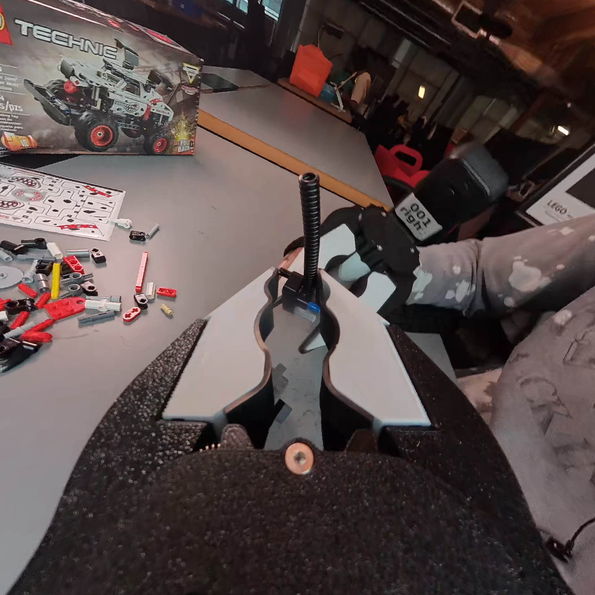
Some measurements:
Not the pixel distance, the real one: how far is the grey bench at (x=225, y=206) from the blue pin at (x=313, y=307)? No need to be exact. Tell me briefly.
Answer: Approximately 331 mm.
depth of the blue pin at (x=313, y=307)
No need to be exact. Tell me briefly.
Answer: It's roughly 134 mm from the lens.
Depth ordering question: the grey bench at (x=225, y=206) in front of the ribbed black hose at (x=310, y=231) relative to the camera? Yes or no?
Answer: No.
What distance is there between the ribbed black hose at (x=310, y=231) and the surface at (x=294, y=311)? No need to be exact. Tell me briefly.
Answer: The distance is about 60 mm.
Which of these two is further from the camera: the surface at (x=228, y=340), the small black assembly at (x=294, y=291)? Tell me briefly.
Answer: The small black assembly at (x=294, y=291) is farther.
